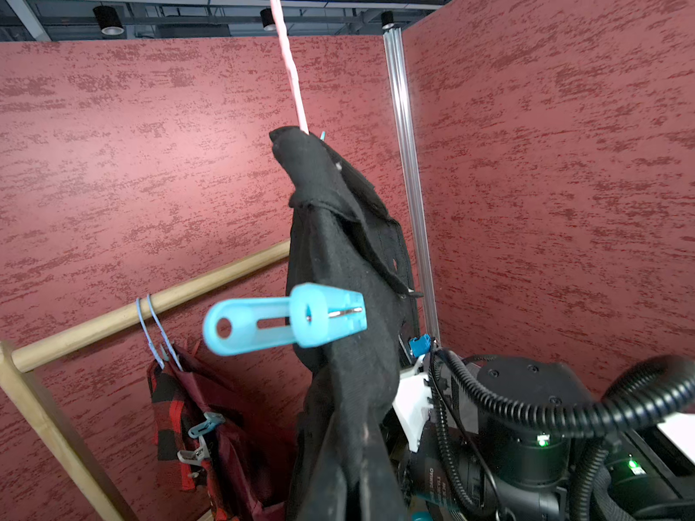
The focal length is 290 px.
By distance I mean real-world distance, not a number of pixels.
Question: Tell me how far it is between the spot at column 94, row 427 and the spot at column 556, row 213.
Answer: 40 inches

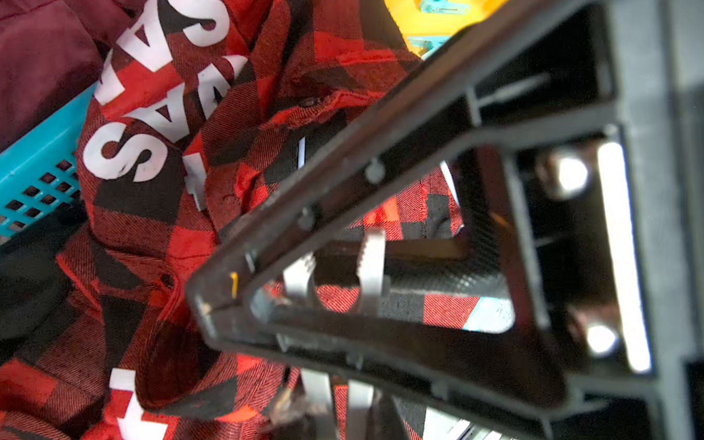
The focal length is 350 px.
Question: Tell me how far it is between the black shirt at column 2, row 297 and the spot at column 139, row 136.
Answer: 4 inches

